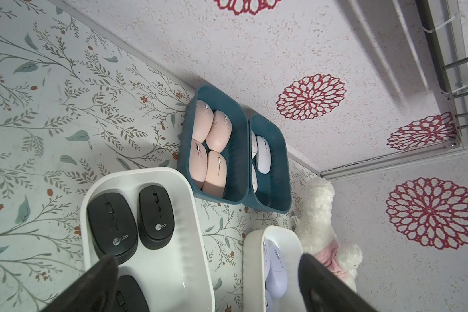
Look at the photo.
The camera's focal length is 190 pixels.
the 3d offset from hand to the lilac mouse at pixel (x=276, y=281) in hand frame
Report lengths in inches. right by 5.9 / down by 13.7 / forward by 8.1
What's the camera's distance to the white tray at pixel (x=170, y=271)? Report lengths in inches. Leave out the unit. 12.9
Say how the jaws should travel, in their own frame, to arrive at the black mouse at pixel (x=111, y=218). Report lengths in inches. left by 5.6 / down by 4.4 / forward by 5.7
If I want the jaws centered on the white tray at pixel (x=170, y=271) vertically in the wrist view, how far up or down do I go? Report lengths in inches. down by 8.9
